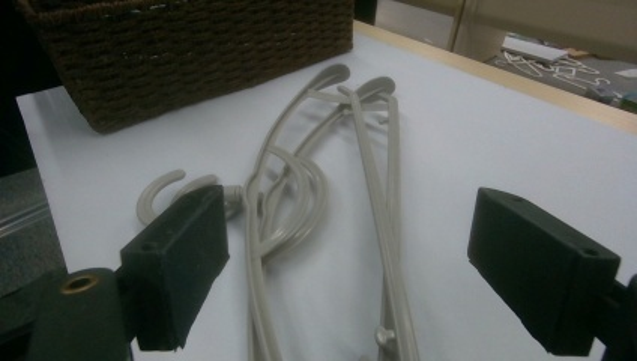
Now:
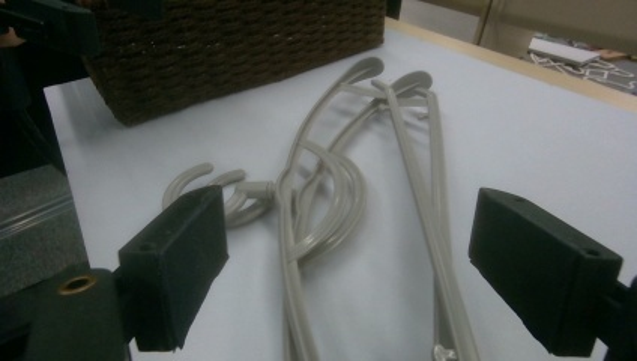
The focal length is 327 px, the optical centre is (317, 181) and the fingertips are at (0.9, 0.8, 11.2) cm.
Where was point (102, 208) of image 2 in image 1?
[79, 215]
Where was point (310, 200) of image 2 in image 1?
[276, 202]
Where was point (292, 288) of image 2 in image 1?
[255, 284]
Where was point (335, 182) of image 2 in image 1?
[299, 185]
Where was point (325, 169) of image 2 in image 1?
[291, 172]
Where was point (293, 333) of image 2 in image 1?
[256, 326]
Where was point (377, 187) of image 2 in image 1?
[340, 188]
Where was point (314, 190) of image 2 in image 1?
[281, 192]
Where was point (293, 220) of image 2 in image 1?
[259, 221]
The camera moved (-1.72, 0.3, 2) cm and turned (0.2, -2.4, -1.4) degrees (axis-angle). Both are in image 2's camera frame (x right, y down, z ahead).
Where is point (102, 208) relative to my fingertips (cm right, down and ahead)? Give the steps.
In image 1: (79, 215)
Lens distortion: small
Corrected for the turn = (79, 215) rotated by (-0.2, 2.4, 1.4) degrees = (99, 210)
Shift in x = 99 − 102 = -3 px, too small to triangulate
Estimated depth ≈ 26.0 cm
Right of the camera = (x − centre x) × depth / focal length = (102 − 317) × 26.0 / 327 = -17.1 cm
Down from the camera = (y − centre y) × depth / focal length = (208 − 181) × 26.0 / 327 = 2.1 cm
From the fingertips = (right, down, depth) − fingertips = (-17.1, 2.1, 26.0) − (0.9, 0.8, 11.2) = (-18.0, 1.3, 14.8) cm
If I closed now, would that point be between the fingertips? no
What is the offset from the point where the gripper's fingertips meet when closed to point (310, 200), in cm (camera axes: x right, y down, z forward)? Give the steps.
In image 1: (276, 202)
Lens distortion: small
Corrected for the turn = (276, 202) rotated by (-0.2, 2.4, 1.4) degrees = (289, 202)
Shift in x = 289 − 310 = -21 px
Pixels from centre = 289 − 317 = -28 px
Depth = (focal length × move right − pixels from centre × move ahead) / shift = (327 × (-1.72) − (-28) × 2) / (-21) = (-562.44 − (-56)) / (-21) = -506.44 / (-21) = 24.1 cm
Right of the camera = (x − centre x) × depth / focal length = (310 − 317) × 24.1 / 327 = -0.5 cm
Down from the camera = (y − centre y) × depth / focal length = (200 − 181) × 24.1 / 327 = 1.4 cm
From the fingertips = (right, down, depth) − fingertips = (-0.5, 1.4, 24.1) − (0.9, 0.8, 11.2) = (-1.4, 0.6, 12.9) cm
If I closed now, would that point be between the fingertips? no
